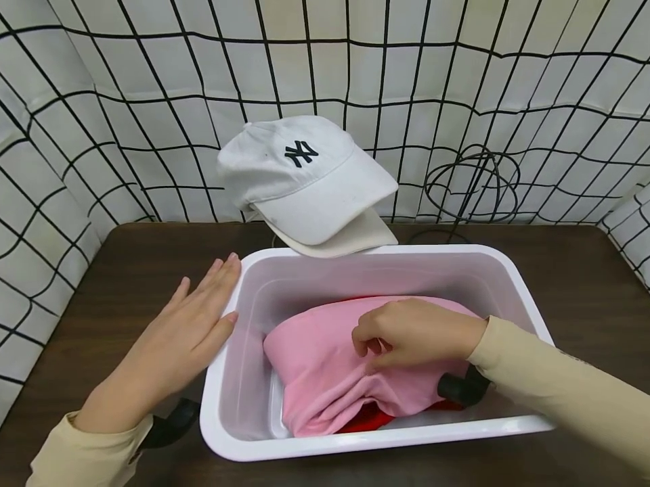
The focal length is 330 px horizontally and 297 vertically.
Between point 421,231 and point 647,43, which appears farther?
point 421,231

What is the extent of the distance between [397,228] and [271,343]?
36.3 cm

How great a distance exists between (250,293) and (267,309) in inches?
2.87

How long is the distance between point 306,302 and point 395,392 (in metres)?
0.18

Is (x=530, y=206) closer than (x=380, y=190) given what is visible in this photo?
No

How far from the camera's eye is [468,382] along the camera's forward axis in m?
0.30

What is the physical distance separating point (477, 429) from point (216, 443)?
0.21 m

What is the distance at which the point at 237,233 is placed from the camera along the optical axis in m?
0.66

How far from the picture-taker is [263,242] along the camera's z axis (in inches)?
25.80

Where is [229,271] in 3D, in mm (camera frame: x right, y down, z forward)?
(-99, 33, 371)

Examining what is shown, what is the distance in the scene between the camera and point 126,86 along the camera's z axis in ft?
1.56

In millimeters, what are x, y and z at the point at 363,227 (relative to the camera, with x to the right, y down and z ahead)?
(51, -24, 430)

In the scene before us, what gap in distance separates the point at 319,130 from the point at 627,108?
1.566 feet

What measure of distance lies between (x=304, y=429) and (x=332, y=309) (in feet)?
0.52

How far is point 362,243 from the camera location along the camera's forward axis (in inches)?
15.82

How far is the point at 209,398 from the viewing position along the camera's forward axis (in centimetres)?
29.6

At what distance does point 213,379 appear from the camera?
0.30 m

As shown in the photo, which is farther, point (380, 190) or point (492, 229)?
point (492, 229)

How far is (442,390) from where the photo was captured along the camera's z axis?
0.32 meters

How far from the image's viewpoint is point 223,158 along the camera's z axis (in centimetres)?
45.6

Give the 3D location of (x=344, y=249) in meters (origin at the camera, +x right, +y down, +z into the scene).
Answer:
(0.024, 0.008, 0.388)
